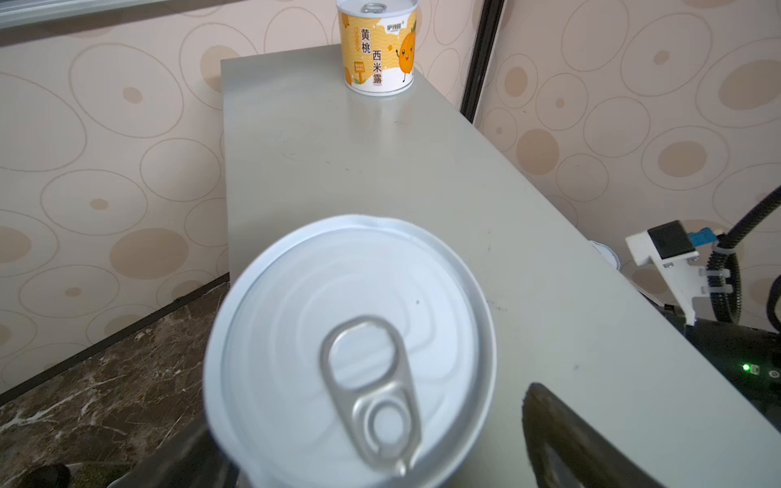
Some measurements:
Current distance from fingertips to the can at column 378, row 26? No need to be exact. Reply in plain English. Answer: The Euclidean distance from the gripper fingertips to the can at column 378, row 26 is 26 centimetres.
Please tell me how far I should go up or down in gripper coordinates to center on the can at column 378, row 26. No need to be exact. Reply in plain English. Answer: The gripper's vertical error to the can at column 378, row 26, expressed in its own frame, is 14 centimetres up.
